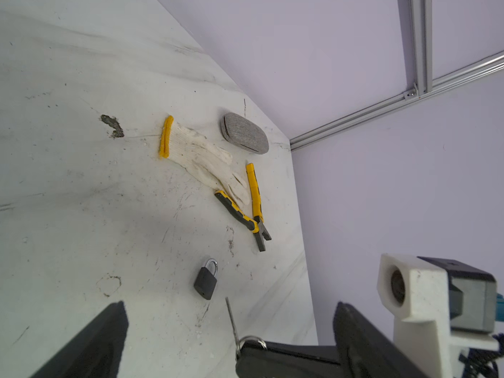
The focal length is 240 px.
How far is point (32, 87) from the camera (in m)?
0.235
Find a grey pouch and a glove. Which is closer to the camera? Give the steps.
Grey pouch: pixel (245, 132), depth ≈ 49.7 cm
Glove: pixel (204, 155), depth ≈ 40.2 cm
Compare the depths: 40.2 < 49.7
Closer to the camera: glove
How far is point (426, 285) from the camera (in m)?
0.130
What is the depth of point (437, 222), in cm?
58.5
